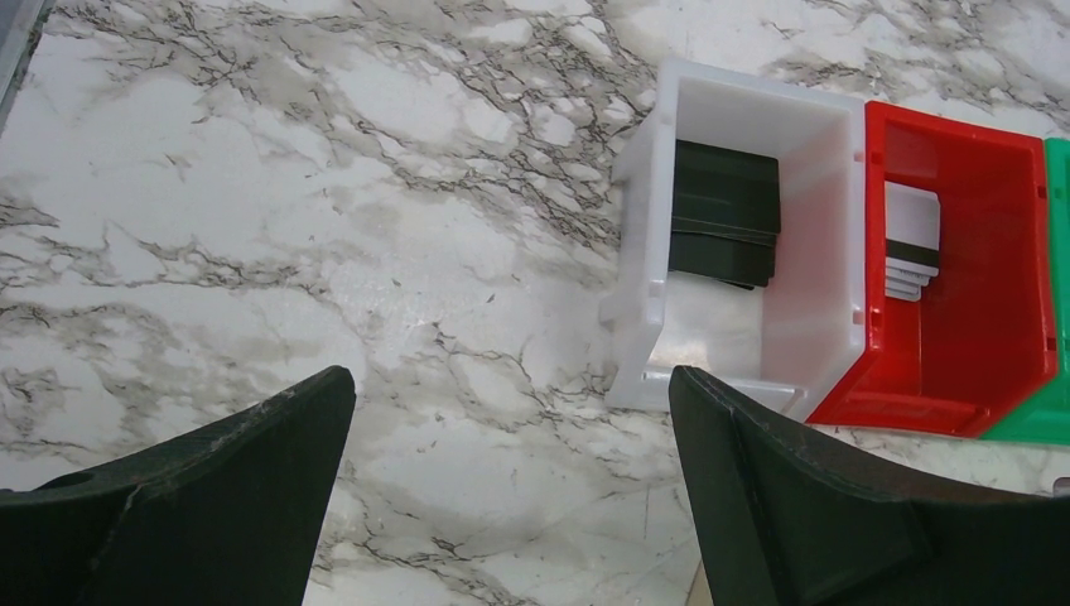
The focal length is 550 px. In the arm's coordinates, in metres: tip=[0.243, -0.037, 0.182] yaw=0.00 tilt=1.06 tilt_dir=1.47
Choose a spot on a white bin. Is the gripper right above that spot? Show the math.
White bin: at (774, 337)
Spot straight below the gripper: (471, 394)
Error right in the picture ≈ 0.185 m
Error up in the picture ≈ 0.035 m
Picture right, in the arm's axes = (cos(yaw), sin(yaw)) = (cos(0.00), sin(0.00)) = (1.000, 0.000)
Picture up, in the arm's axes = (-sin(yaw), cos(yaw)) = (0.000, 1.000)
Move = error right × picture right + error up × picture up = 0.185 × (1.000, 0.000) + 0.035 × (0.000, 1.000) = (0.185, 0.035) m
New position = tip + move = (0.243, -0.037) + (0.185, 0.035) = (0.428, -0.002) m
Distance to move = √(0.185² + 0.035²) = 0.188 m
Lined up (within 0.02 m)? 0.188 ≥ 0.02, so no
